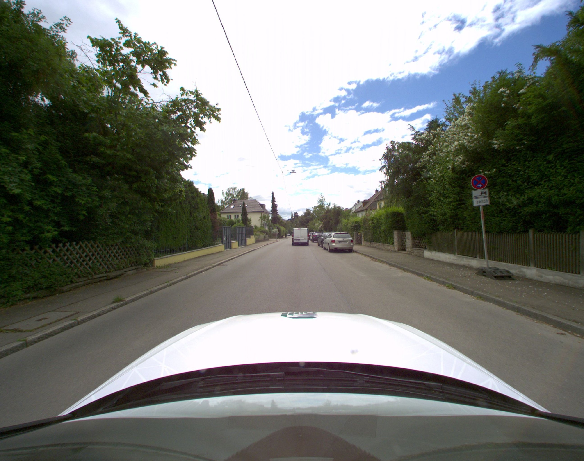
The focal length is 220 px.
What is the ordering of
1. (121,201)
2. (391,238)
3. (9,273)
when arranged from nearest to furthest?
(9,273) → (121,201) → (391,238)

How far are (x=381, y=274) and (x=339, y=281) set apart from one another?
6.14ft

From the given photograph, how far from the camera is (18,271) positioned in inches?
178

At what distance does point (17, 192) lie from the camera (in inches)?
174

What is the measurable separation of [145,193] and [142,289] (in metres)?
3.84

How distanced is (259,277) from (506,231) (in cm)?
745

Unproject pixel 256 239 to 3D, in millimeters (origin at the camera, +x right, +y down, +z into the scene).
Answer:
(-5578, 1375, 30522)

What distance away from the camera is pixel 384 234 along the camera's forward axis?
15.1m

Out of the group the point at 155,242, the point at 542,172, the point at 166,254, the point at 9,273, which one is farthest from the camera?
the point at 166,254

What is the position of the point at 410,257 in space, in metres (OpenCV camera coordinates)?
(5.59, 1.34, 10.66)

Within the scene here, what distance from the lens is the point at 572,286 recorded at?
186 inches

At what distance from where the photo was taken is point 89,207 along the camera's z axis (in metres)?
5.96

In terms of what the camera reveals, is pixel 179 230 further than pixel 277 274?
Yes

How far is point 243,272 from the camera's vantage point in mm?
8336

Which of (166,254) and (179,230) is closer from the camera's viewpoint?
(166,254)

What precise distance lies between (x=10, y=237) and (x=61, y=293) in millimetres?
1671

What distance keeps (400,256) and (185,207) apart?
456 inches

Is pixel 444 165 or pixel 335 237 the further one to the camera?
pixel 335 237

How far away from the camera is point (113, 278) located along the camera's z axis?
22.5 feet

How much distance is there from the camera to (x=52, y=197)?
5066mm

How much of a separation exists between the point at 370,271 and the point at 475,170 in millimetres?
4592

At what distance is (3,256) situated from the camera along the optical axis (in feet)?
14.0

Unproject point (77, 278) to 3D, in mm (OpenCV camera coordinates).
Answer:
(-5808, 1290, 5802)
